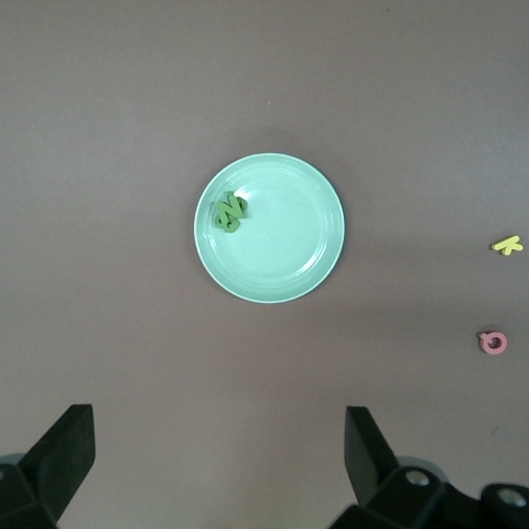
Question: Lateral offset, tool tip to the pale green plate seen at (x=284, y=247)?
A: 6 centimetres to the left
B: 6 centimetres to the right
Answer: B: 6 centimetres to the right

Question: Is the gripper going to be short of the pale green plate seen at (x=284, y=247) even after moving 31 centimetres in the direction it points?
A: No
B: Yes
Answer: B: Yes

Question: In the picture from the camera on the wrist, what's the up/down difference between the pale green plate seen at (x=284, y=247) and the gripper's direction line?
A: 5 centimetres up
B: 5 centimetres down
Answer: A: 5 centimetres up

